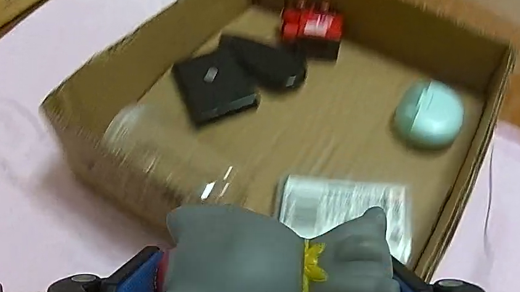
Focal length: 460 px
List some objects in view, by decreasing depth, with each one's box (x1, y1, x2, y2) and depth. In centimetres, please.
1. black square case: [172, 47, 259, 126]; 34.3 cm
2. mint green round object: [394, 80, 465, 149]; 32.0 cm
3. clear plastic bottle: [104, 104, 249, 224]; 26.4 cm

